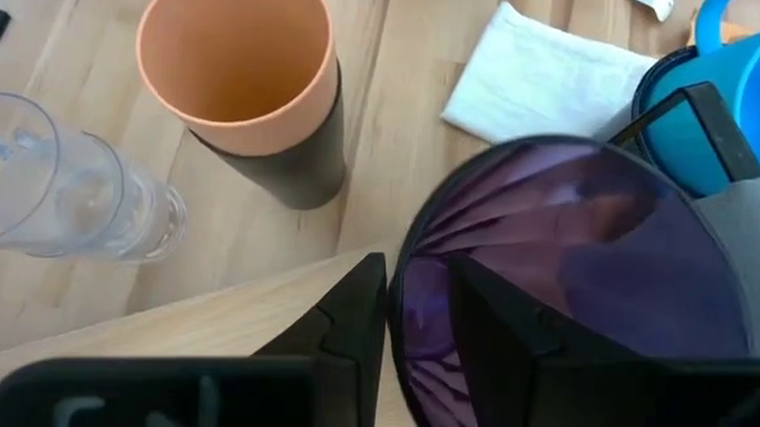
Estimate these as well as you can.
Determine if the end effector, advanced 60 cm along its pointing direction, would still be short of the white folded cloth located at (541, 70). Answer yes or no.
No.
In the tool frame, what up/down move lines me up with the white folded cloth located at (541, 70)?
The gripper should go 3.3 cm up.
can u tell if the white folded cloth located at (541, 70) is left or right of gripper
right
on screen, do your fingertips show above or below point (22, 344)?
In the picture, the fingertips are above point (22, 344).
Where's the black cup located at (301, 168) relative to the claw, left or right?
That's left.
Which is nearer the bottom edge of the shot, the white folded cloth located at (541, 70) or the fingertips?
The fingertips are nearer the bottom of the shot than the white folded cloth located at (541, 70).
